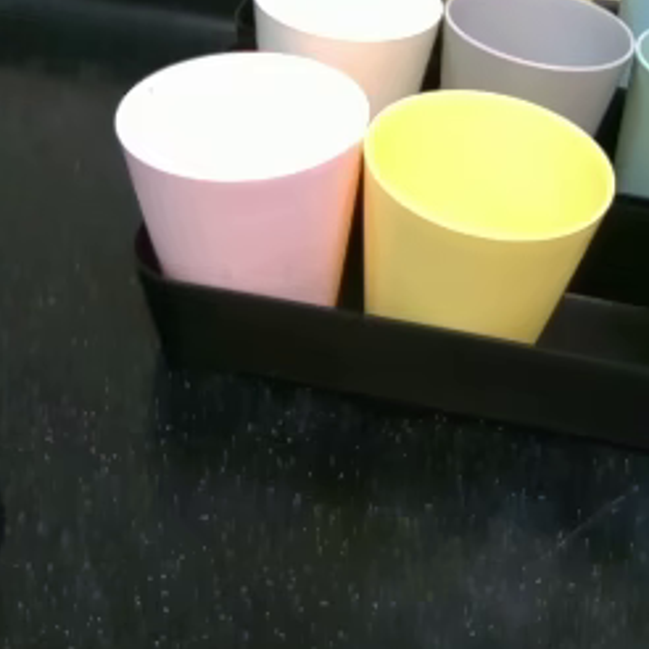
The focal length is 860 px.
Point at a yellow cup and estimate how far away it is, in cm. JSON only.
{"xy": [489, 178], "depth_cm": 29.9}
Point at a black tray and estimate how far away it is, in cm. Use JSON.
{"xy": [600, 386], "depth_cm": 26.4}
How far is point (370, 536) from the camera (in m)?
0.25
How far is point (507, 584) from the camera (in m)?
0.24
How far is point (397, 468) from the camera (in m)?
0.27
